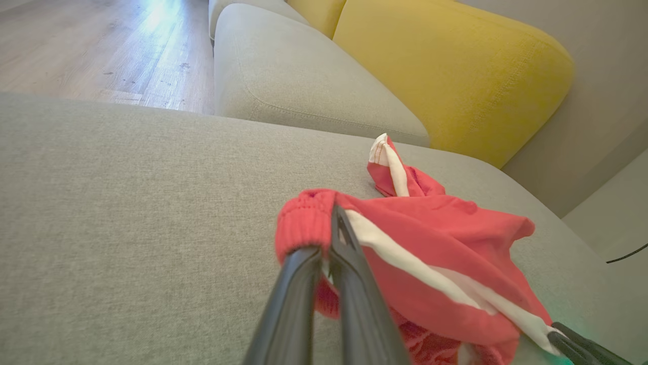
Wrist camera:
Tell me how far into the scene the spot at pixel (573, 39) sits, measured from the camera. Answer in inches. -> roughly 27.5 in
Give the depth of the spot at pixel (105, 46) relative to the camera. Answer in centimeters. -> roughly 113.9 cm
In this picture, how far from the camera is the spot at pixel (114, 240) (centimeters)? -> roughly 15.4 cm
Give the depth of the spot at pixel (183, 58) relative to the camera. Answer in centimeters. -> roughly 133.5 cm
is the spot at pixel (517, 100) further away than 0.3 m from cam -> yes
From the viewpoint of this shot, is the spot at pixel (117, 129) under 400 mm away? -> yes
